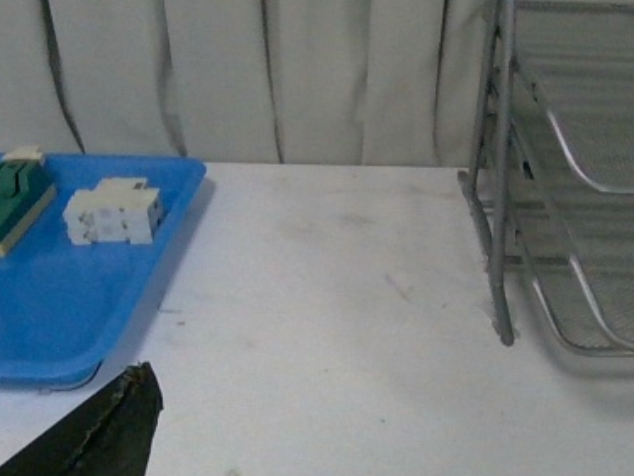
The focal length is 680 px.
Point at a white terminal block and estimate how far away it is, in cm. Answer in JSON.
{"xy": [121, 210], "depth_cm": 59.3}
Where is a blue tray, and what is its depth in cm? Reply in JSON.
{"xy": [73, 300], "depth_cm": 53.7}
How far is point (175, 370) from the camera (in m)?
0.472
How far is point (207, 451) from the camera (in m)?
0.409
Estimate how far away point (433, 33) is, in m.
0.648
